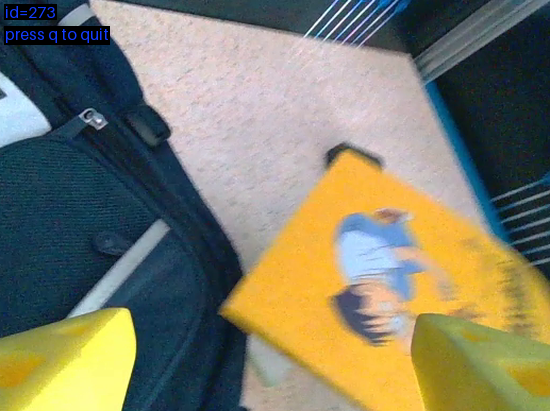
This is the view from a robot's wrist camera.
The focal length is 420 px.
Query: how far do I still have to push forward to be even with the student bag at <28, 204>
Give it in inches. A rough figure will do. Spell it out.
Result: Five inches
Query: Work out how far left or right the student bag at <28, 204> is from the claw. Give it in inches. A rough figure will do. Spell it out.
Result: Left: five inches
